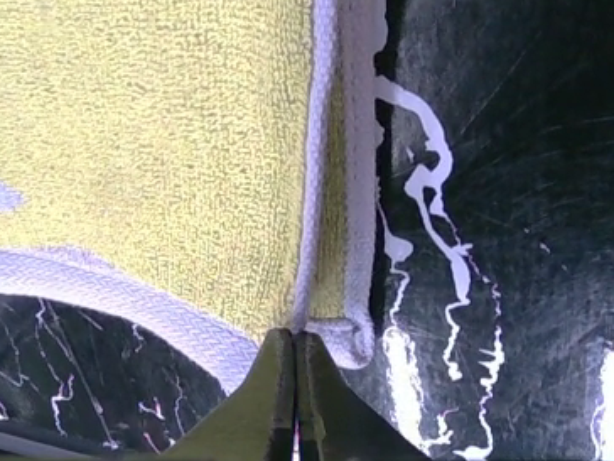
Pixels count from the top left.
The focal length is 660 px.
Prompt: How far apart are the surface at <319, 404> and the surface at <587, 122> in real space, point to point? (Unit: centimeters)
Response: 7.3 centimeters.

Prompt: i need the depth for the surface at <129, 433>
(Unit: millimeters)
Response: 249 millimeters.

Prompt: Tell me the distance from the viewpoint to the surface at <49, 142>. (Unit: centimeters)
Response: 17.2 centimeters.

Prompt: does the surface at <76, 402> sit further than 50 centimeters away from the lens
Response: No.

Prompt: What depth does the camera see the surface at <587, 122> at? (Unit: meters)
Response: 0.124 meters.

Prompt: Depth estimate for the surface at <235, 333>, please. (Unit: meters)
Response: 0.174 meters.

